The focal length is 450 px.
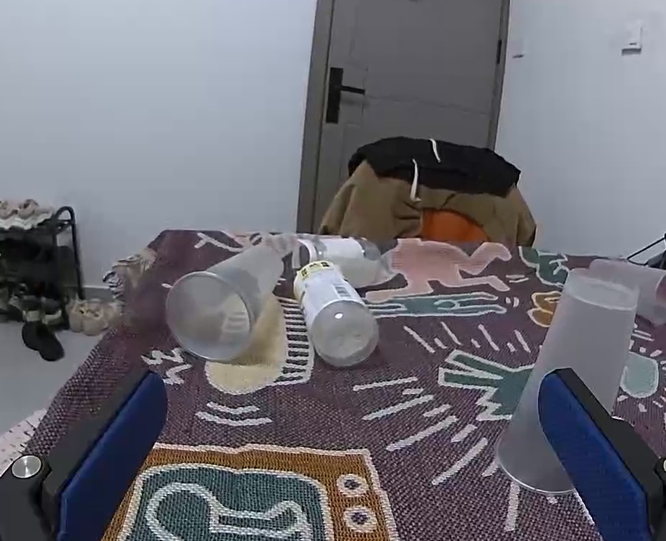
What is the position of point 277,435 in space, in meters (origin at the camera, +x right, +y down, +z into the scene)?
(-0.042, 0.125, 0.321)

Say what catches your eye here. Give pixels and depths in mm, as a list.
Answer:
- label (336, 310): 411 mm

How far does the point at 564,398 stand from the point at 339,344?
0.32m

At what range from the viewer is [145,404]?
0.318 ft

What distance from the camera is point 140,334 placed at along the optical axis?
389 millimetres

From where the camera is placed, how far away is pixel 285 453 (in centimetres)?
30.3

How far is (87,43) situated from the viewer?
150.6 centimetres

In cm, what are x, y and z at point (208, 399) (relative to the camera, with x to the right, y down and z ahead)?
(-10.4, 10.9, 35.2)

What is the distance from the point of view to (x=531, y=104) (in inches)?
63.78

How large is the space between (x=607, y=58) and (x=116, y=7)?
6.245 feet

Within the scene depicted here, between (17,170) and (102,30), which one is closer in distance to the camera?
(102,30)

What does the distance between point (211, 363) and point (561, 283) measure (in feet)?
1.87

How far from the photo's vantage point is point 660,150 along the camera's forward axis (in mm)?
979

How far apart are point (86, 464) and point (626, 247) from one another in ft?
4.69

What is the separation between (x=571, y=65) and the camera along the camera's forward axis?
133.4 centimetres

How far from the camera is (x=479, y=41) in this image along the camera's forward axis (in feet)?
5.77

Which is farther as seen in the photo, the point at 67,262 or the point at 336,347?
the point at 67,262

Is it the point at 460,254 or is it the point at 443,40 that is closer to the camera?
the point at 460,254
